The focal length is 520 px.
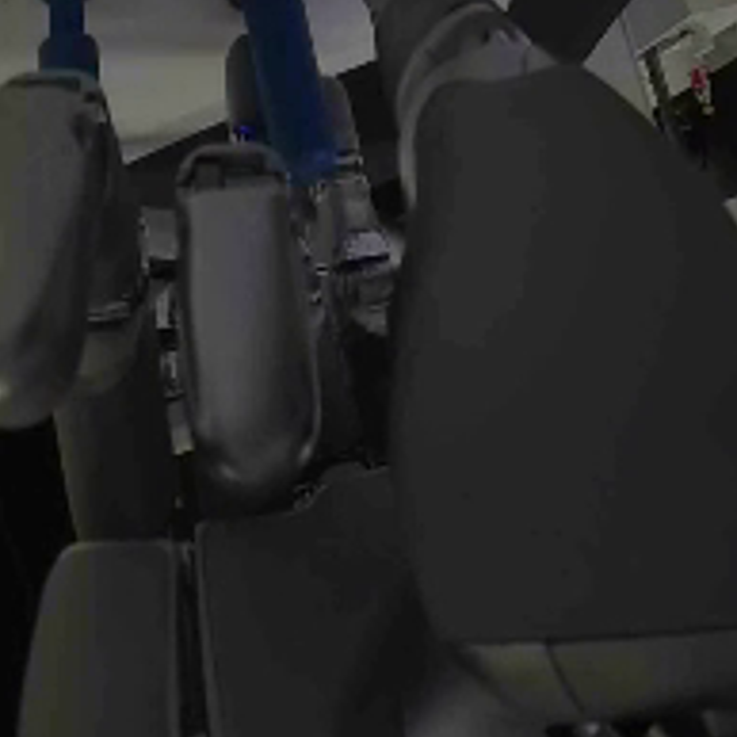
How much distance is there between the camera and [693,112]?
1400 mm

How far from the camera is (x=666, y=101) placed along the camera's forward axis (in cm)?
144.1

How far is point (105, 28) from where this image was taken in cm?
11.4

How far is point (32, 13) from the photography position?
0.316ft
